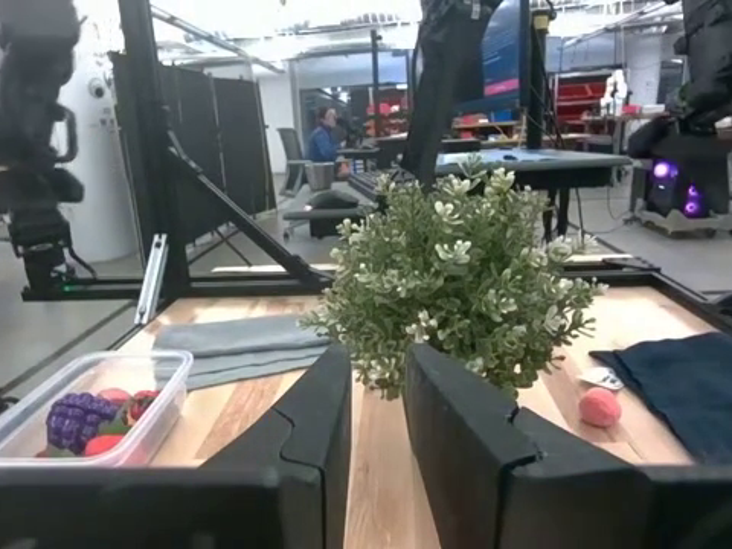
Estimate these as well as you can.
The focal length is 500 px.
Input: Say which is nearer to the lens: the spot at pixel (511,302) or the spot at pixel (491,494). Format: JSON
Output: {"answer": "spot at pixel (491,494)"}
Input: Say which is nearer to the lens: the spot at pixel (346,256) or the spot at pixel (327,391). Format: JSON
Output: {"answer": "spot at pixel (327,391)"}
Input: Say which is nearer to the lens: the spot at pixel (441,450) or the spot at pixel (731,266). Format: JSON
Output: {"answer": "spot at pixel (441,450)"}
Input: For this image, determine the depth of the spot at pixel (534,438). (Unit: millimetres) Format: JSON
Output: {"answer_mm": 66}
Input: Quick check: how far is the spot at pixel (534,438) from the spot at pixel (511,302), in millimetres? Format: JSON
Output: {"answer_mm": 229}
